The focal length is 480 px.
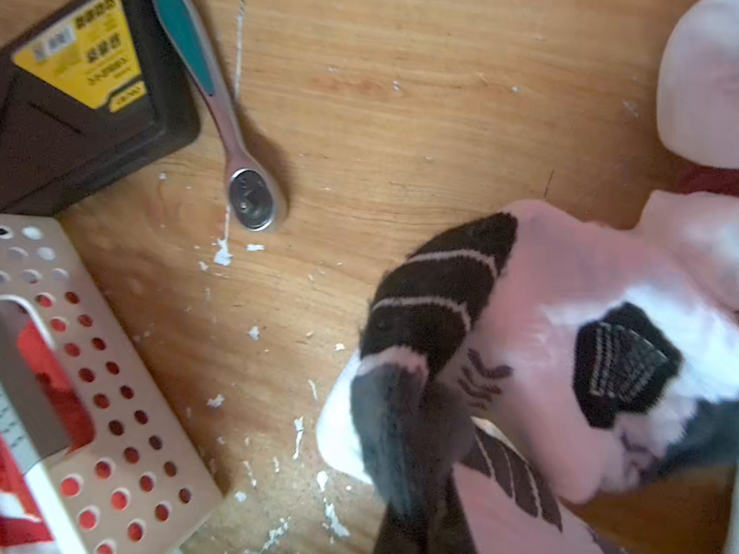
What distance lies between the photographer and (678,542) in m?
0.199

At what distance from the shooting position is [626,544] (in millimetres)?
207

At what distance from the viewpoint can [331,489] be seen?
10.37 inches

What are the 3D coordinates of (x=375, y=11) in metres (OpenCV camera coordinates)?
(0.004, -0.124, 0.230)

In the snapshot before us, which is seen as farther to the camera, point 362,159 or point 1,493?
point 1,493

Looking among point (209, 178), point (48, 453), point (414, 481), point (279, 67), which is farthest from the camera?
point (209, 178)

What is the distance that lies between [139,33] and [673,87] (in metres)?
0.257

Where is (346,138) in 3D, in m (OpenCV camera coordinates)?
(-0.011, -0.067, 0.243)

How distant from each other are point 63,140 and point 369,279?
0.186m

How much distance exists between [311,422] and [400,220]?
110 mm

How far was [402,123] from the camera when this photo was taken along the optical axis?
23.1 cm

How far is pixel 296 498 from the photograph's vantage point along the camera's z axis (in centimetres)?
27.2

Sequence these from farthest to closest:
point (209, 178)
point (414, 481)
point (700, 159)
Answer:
point (209, 178)
point (700, 159)
point (414, 481)

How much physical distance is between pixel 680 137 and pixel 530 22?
0.085m

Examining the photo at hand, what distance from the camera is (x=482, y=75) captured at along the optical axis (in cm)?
21.4

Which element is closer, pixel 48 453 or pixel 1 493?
pixel 48 453

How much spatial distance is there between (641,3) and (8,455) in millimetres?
364

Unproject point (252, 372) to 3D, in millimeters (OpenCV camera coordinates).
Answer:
(-62, 47, 276)

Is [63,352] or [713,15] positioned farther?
[63,352]

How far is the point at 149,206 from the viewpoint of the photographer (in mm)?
293

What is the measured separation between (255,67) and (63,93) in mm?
109

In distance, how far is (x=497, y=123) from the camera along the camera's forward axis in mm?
213

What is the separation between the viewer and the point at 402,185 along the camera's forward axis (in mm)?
234
